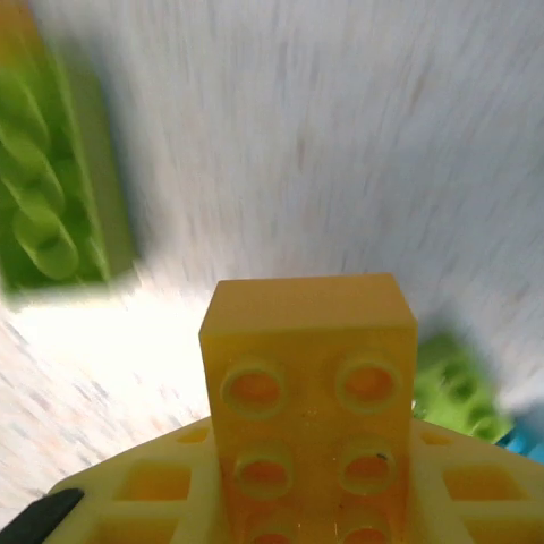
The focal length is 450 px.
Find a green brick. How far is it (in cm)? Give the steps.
Position in the image: (31, 118)
Edge pixels: (17, 62), (73, 284)
Span in pixels = sqrt((73 - 17)**2 + (284 - 62)**2) = 229 px
Real span ~ 5.8 cm
Distance from the camera = focal length * real span / span in pixels = 450 * 5.8 / 229 = 11.4 cm
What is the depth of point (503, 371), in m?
0.151
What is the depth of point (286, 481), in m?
0.068
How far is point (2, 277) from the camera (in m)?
0.119
